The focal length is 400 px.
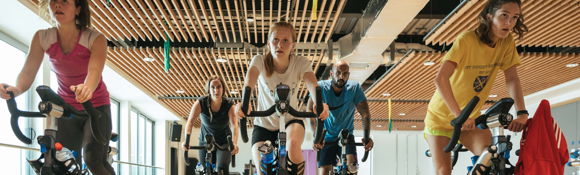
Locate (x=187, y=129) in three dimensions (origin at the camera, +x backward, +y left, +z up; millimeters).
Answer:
(-3783, 978, -394)

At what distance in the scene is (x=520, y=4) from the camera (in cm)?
191

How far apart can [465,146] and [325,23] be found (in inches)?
132

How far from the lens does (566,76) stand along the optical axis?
8.45 metres

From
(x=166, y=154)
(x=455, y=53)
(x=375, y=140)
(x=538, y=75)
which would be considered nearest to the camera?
(x=455, y=53)

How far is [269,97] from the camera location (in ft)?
8.40

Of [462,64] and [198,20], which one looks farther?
[198,20]

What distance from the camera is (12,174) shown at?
15.8 feet

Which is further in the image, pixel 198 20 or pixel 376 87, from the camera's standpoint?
pixel 376 87

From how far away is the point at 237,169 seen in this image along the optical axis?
59.1 feet

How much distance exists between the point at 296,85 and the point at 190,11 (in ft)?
10.2

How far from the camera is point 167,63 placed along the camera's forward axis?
6.15 m

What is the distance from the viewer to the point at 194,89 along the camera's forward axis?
32.1ft

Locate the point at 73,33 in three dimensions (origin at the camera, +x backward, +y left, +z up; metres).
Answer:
(-2.09, 1.14, 0.28)

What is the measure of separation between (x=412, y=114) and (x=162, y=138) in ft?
27.6

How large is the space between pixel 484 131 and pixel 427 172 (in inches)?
665

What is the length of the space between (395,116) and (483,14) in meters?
11.7

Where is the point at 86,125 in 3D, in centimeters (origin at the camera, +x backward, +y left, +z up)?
(-205, 105, -19)

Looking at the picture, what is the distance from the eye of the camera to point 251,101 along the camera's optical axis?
11.8 metres

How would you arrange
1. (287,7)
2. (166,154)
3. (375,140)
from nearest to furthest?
1. (287,7)
2. (166,154)
3. (375,140)

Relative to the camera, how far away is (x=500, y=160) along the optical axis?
1656 mm

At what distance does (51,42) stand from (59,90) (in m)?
0.25

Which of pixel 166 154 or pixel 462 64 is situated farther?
pixel 166 154
